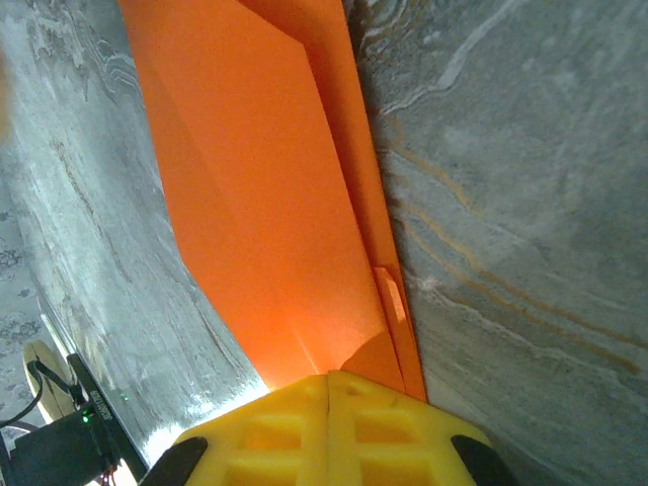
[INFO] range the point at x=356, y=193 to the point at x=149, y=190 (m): 0.11
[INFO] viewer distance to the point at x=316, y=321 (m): 0.09
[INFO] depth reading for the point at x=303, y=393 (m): 0.08
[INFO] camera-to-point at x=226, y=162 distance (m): 0.10
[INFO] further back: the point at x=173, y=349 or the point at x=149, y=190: point at x=173, y=349
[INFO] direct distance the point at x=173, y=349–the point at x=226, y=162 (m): 0.11
